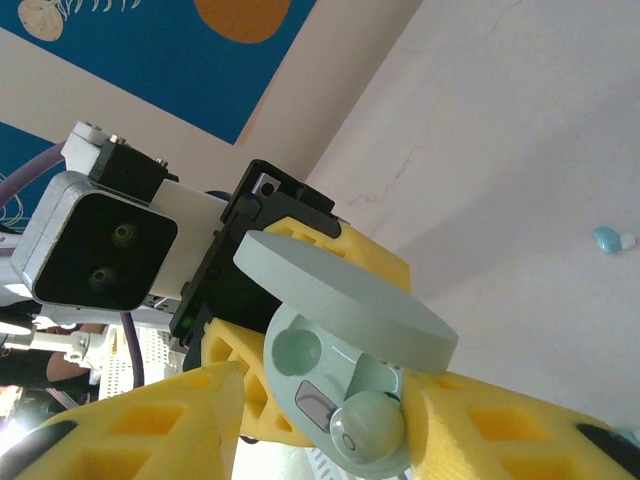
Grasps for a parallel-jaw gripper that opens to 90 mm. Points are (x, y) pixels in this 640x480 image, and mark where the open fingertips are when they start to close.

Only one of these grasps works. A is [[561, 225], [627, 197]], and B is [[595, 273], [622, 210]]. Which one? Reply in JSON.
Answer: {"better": "B", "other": "misses"}

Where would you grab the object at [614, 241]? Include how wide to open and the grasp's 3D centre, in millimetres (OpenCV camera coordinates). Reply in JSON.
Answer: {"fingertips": [[585, 249], [636, 231]], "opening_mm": 36, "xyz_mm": [233, 1, 311]}

